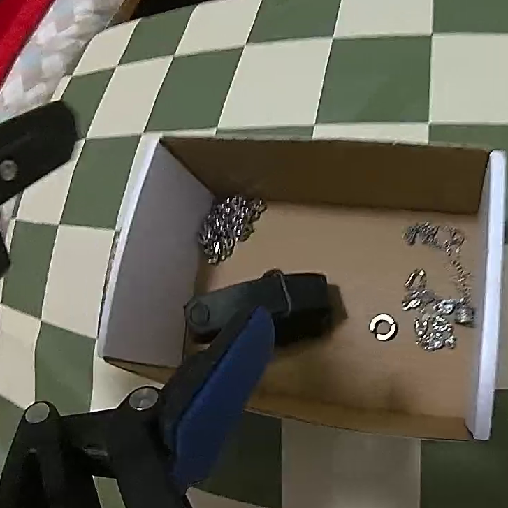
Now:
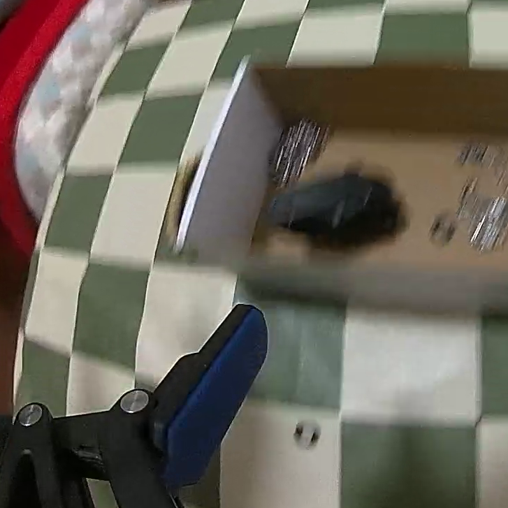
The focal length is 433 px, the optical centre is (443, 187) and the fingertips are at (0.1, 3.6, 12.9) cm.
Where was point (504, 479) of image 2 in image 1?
out of view
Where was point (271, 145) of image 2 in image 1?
[199, 219]
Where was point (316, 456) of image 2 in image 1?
out of view
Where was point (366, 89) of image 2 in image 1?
[299, 162]
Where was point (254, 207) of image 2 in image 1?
[183, 290]
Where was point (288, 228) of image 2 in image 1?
[206, 338]
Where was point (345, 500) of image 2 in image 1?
out of view
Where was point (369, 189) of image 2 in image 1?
[292, 295]
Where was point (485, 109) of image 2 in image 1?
[437, 187]
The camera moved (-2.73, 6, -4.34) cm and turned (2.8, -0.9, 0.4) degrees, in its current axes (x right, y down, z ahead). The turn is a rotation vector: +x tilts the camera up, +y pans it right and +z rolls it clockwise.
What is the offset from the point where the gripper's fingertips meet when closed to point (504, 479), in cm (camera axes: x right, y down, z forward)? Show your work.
In image 1: out of view, so can't triangulate
Depth by eye ≈ 19.3 cm
Right of the camera ≈ 3.3 cm
Down from the camera ≈ 15.8 cm
From the fingertips = (right, down, depth) - fingertips = (3.3, 15.8, 19.3) - (0.1, 3.6, 12.9) = (3.2, 12.2, 6.4) cm
Would the fingertips close on that exact spot? no
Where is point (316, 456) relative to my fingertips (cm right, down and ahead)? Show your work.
In image 1: out of view, so can't triangulate
Depth by eye ≈ 20.0 cm
Right of the camera ≈ -7.1 cm
Down from the camera ≈ 15.1 cm
From the fingertips = (right, down, depth) - fingertips = (-7.1, 15.1, 20.0) - (0.1, 3.6, 12.9) = (-7.2, 11.5, 7.1) cm
Would the fingertips close on that exact spot? no
